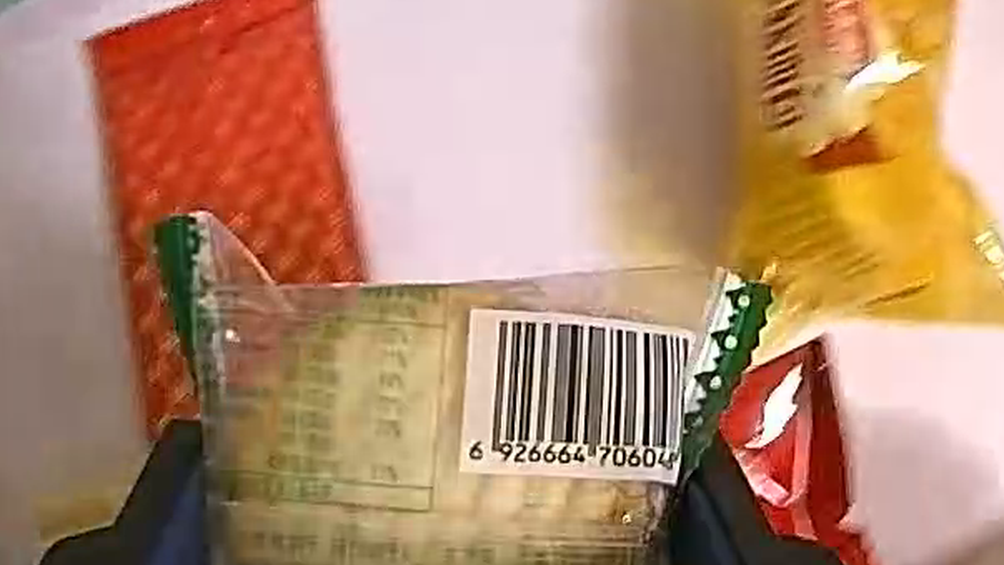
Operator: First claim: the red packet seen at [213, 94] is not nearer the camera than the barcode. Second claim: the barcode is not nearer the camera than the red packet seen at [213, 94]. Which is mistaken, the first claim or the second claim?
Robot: the second claim
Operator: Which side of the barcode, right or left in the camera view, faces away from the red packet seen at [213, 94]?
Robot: right
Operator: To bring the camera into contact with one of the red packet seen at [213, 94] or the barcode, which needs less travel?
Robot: the barcode
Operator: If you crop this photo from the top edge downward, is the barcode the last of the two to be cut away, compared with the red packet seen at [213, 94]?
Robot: yes
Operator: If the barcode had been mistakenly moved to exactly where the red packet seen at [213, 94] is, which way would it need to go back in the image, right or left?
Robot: right
